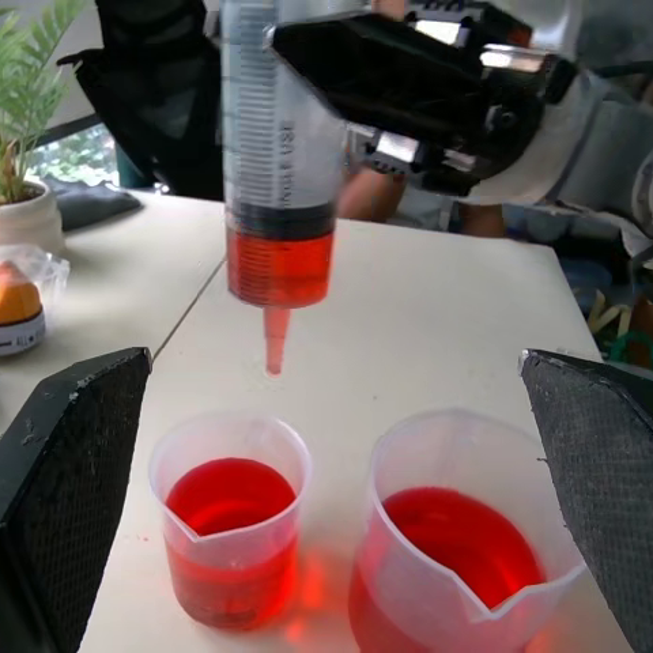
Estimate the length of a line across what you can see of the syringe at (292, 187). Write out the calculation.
True span: about 3.7 cm
Edge pixels: (226, 187), (339, 187)
Apparent span = 339 - 226 = 113 px
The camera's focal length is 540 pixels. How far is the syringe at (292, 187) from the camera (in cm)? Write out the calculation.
Distance from the camera = focal length * true span / apparent span = 540 * 3.7 / 113 = 17.7 cm
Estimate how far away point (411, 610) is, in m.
0.211
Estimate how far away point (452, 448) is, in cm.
27.3
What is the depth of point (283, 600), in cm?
27.0
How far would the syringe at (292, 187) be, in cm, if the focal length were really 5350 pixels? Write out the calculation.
Distance from the camera = focal length * true span / apparent span = 5350 * 3.7 / 113 = 175.2 cm
